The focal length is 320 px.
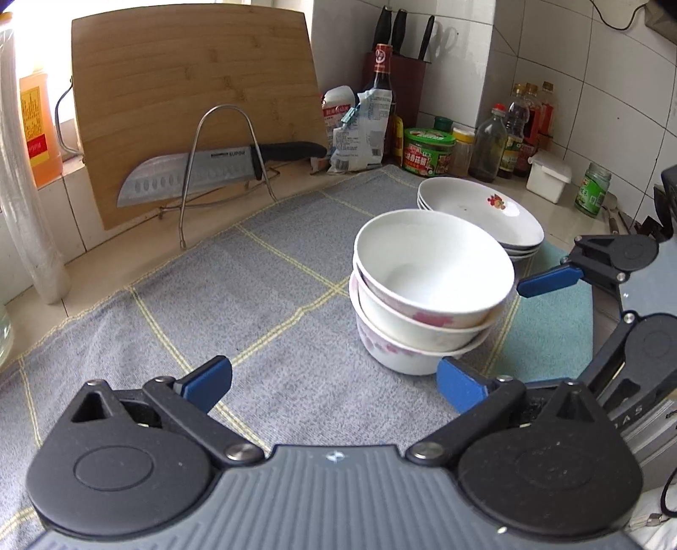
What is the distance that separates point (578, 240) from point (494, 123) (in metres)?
0.451

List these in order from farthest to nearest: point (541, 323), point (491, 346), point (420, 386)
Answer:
point (541, 323), point (491, 346), point (420, 386)

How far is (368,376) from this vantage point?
0.753 ft

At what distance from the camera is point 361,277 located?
0.192m

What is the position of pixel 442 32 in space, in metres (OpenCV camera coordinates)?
(0.232, -0.544, 0.490)

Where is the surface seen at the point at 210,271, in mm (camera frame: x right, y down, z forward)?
(-128, -13, 304)

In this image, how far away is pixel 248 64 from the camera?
1.081ft

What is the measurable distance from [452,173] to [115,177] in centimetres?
59.4

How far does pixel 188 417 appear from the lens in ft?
0.246

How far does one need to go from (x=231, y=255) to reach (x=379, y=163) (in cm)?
34.6

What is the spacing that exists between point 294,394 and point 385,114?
1.633 feet

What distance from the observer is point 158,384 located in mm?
90

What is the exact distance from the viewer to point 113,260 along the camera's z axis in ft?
1.015

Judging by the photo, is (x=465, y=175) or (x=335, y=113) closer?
(x=335, y=113)

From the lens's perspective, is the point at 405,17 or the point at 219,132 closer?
the point at 219,132

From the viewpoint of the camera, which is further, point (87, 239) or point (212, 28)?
point (87, 239)

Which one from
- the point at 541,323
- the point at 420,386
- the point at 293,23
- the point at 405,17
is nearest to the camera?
the point at 420,386

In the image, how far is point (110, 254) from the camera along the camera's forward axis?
318 mm

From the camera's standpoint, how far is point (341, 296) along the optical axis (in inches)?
11.60

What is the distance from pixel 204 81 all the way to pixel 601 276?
1.437 ft

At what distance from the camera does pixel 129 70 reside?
0.726 ft

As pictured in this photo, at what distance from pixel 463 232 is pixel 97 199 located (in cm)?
34.3

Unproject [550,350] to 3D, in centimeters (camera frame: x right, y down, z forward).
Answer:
(21.4, 6.5, 25.6)
